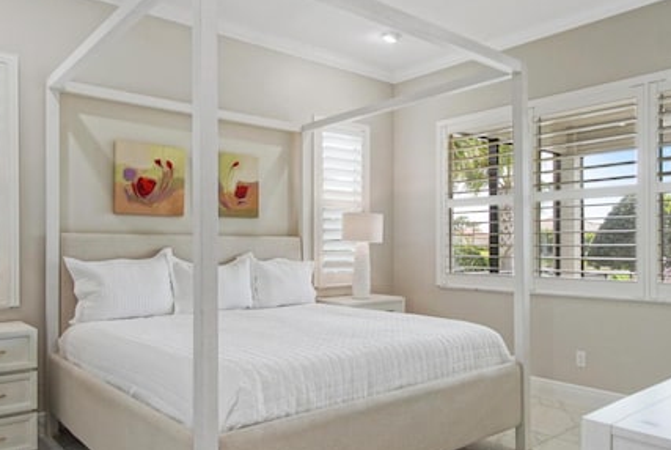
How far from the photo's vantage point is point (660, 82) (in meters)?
3.60

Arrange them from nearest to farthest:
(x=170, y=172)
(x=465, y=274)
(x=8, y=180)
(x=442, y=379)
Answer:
(x=442, y=379) < (x=8, y=180) < (x=170, y=172) < (x=465, y=274)

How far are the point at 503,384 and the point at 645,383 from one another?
1.33 metres

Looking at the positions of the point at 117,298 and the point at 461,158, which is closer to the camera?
the point at 117,298

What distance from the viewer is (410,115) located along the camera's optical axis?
5340 millimetres

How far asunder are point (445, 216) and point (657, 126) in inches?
72.2

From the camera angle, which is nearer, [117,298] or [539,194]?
[117,298]

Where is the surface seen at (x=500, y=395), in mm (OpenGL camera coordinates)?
(859, -887, -2897)

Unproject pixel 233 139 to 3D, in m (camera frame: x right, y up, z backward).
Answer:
(-0.78, 0.65, -4.39)

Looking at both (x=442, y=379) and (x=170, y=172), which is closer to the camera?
(x=442, y=379)

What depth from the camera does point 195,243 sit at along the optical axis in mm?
1882

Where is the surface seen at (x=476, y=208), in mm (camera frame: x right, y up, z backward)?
(1196, 137, -4754)

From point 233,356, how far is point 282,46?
311 centimetres

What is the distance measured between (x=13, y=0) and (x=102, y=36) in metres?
1.20

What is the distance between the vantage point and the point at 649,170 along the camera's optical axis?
3635mm

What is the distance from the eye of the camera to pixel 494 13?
4.10 meters

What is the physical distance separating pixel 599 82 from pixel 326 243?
2.43m

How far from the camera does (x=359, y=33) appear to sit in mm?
4518

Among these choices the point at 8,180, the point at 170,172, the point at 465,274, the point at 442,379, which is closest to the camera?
the point at 442,379

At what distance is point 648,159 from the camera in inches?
144

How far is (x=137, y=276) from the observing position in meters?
3.53

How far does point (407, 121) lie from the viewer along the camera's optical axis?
17.6 feet

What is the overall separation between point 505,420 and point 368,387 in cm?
99
